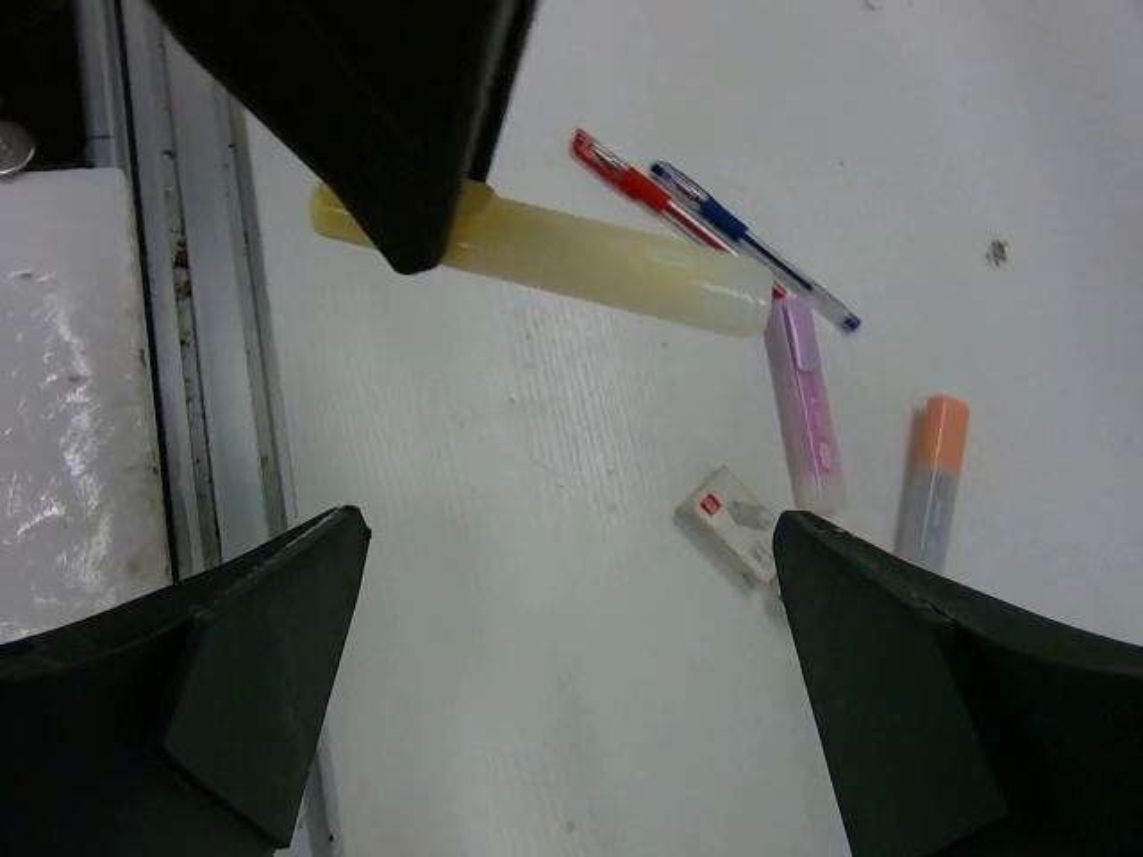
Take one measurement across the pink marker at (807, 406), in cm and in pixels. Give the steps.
Actual size ≈ 2.5 cm
Opposite edges: (779, 412), (827, 403)
Apparent size = √((827 − 779)² + (412 − 403)²) = 49 px
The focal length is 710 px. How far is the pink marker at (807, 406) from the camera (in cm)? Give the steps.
Depth = focal length × actual size ÷ apparent size = 710 × 2.5 ÷ 49 = 36.2 cm
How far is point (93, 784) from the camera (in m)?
0.07
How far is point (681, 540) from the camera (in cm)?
34.7
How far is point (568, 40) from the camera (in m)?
0.42
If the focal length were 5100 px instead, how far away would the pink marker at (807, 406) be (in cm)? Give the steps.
Depth = focal length × actual size ÷ apparent size = 5100 × 2.5 ÷ 49 = 260.2 cm
